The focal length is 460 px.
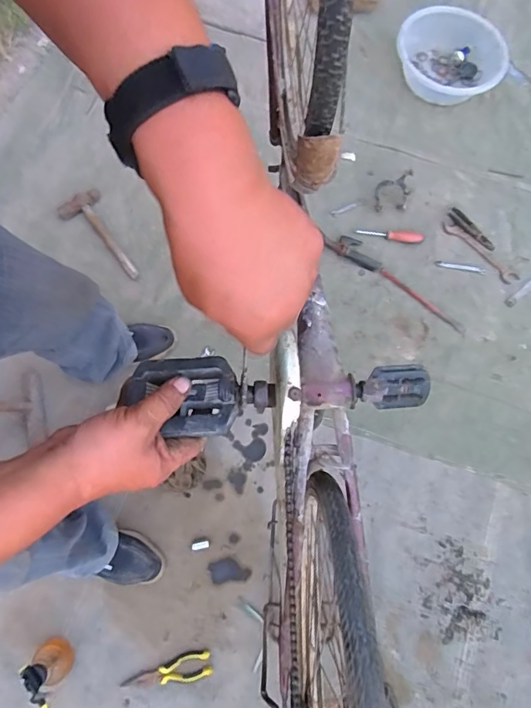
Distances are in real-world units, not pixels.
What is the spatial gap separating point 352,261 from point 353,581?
3.175ft

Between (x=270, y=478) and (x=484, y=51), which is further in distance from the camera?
(x=484, y=51)

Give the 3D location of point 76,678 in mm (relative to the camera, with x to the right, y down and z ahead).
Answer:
(-388, 667, 952)

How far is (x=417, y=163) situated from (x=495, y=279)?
40.8 centimetres

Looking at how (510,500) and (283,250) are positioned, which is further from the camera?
(510,500)

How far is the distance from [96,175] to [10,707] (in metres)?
1.310

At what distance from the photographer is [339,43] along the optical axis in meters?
0.434

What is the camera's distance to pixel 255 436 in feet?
3.816

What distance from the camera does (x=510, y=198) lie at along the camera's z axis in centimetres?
131.3

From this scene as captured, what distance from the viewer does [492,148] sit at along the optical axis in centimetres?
137.8

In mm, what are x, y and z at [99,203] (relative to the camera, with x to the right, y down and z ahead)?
(-476, -429, 1325)

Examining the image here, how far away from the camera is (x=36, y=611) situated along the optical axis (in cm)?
98.5

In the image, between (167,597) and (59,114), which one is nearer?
(167,597)

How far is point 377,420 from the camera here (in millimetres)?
1145

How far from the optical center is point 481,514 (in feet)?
3.541

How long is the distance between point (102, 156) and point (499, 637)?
160.2 centimetres

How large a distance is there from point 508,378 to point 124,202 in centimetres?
115.1

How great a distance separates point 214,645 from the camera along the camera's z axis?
3.313 feet

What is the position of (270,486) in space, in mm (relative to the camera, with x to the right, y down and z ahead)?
(12, 319, 1117)

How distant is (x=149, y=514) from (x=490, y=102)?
4.937 ft

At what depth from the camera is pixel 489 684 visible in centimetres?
98.5

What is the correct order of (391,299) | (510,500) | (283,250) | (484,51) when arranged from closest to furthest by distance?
1. (283,250)
2. (510,500)
3. (391,299)
4. (484,51)

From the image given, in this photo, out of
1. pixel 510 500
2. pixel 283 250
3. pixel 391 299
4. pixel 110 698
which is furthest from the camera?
pixel 391 299
